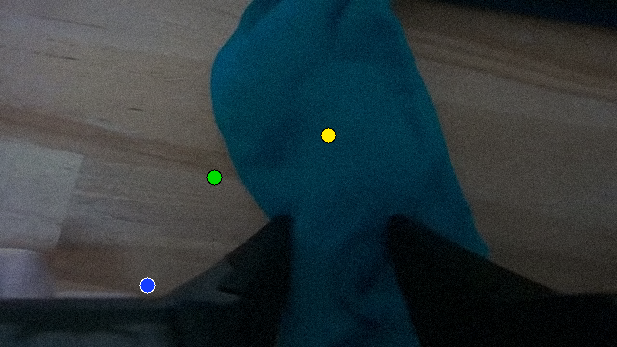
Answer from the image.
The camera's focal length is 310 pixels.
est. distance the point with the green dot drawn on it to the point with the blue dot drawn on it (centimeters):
4.4
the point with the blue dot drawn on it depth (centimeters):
10.7
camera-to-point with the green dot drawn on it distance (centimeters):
11.4
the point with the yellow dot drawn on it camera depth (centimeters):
10.9
